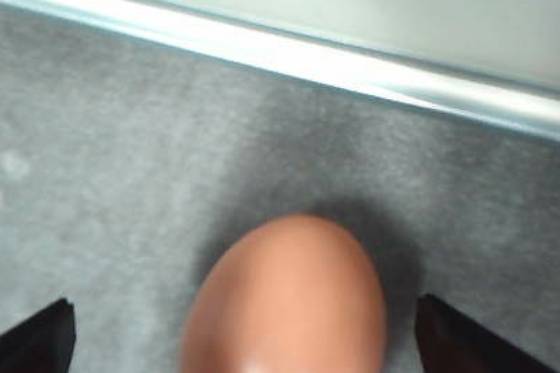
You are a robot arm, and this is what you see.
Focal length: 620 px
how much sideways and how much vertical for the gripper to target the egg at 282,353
The offset is 7 mm right and 8 mm down.

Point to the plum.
No plum in view, so I can't say.

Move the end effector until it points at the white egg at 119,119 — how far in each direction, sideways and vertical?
This photo doesn't show any white egg.

